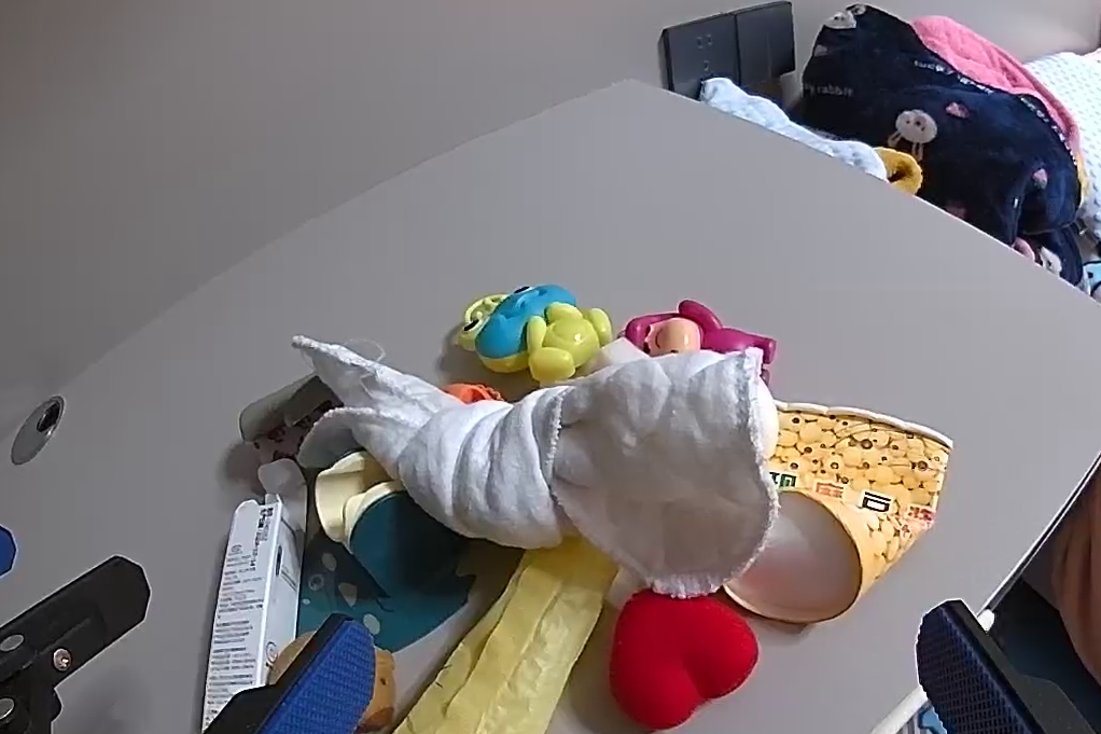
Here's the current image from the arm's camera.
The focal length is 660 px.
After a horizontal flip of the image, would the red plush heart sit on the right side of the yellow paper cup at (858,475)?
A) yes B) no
A) yes
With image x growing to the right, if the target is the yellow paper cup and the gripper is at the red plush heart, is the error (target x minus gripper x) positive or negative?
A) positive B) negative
A) positive
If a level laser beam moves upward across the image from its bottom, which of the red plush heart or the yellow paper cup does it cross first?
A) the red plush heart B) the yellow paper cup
A) the red plush heart
